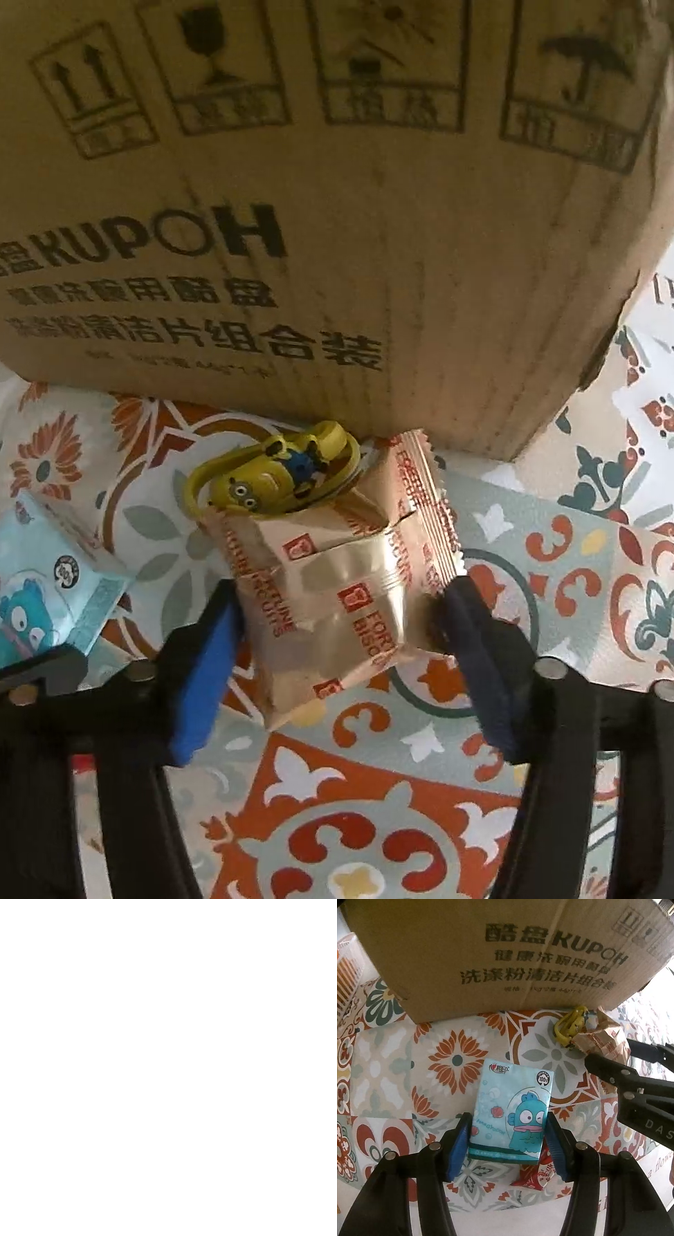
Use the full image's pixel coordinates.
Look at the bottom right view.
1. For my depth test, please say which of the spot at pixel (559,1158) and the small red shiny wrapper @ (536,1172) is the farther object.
The small red shiny wrapper @ (536,1172).
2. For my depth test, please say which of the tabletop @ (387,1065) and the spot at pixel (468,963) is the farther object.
The tabletop @ (387,1065).
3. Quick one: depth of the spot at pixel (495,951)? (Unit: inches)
Approximately 3 in.
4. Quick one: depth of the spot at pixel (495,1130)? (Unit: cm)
Approximately 10 cm.
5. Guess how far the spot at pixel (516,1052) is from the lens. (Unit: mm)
Approximately 143 mm.
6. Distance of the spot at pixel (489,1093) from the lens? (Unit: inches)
Approximately 4 in.
